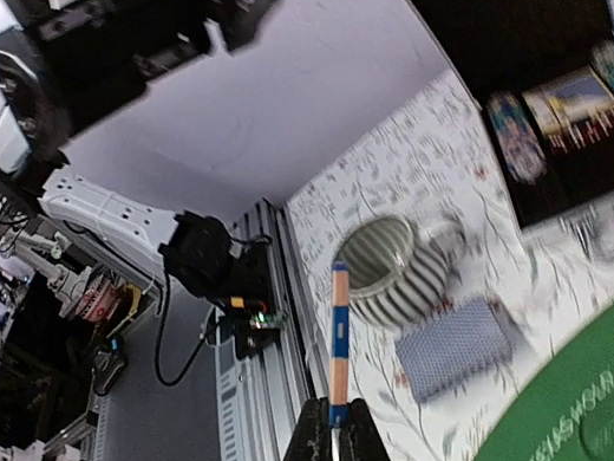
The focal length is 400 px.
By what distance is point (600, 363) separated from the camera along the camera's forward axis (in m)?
0.22

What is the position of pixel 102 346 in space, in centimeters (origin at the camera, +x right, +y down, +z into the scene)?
(-41.0, 23.5, 71.4)

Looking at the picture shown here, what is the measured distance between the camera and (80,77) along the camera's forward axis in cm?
17.9

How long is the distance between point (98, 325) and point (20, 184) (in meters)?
0.54

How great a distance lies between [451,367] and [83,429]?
0.75 m

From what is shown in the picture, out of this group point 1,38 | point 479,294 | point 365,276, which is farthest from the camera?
point 365,276

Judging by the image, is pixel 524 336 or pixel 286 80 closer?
pixel 524 336

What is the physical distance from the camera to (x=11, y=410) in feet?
8.48

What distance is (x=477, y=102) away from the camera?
0.43 meters

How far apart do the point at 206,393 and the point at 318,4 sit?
58.6cm

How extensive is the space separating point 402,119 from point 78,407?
3203 millimetres

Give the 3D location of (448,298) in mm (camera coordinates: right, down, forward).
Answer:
(130, 64, 355)

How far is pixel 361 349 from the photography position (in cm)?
39.0

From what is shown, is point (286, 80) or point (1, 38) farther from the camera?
point (286, 80)

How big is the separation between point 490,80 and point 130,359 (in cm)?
77.4

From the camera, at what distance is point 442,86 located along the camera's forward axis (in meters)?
0.56

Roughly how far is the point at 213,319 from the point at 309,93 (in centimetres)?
39.0

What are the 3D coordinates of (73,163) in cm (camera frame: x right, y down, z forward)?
(-41.9, -11.3, 63.2)

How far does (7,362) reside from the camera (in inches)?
105.18

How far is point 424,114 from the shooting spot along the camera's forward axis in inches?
21.72

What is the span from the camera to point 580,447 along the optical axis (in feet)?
0.65

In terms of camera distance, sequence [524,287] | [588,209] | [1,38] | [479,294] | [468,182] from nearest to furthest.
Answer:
1. [1,38]
2. [588,209]
3. [524,287]
4. [479,294]
5. [468,182]

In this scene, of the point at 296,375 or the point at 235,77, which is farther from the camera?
the point at 235,77
